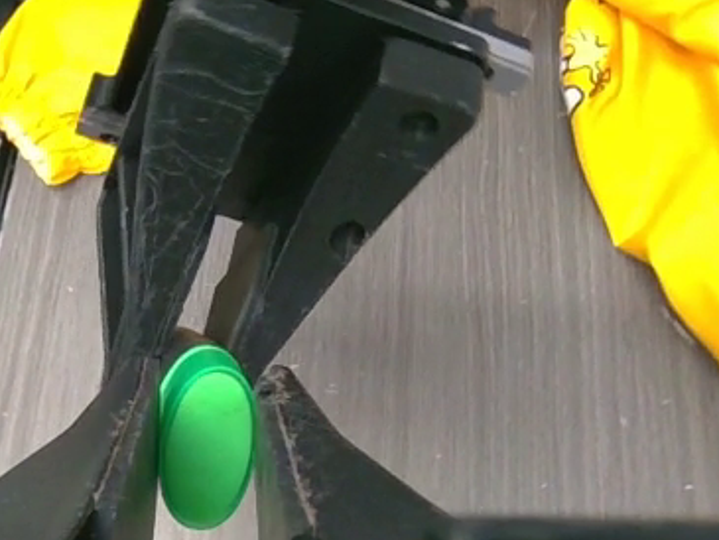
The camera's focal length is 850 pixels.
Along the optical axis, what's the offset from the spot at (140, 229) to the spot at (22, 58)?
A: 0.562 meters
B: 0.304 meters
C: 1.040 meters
B
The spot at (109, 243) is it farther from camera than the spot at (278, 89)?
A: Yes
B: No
A
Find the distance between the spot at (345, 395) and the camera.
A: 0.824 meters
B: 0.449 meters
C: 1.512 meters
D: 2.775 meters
B
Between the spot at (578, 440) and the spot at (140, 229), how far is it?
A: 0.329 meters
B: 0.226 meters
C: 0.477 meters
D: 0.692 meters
A
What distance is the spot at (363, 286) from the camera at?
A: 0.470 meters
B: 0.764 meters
A
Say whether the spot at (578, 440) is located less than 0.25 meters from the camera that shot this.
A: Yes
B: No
B
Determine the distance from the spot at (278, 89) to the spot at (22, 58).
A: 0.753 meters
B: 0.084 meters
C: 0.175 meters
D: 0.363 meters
D
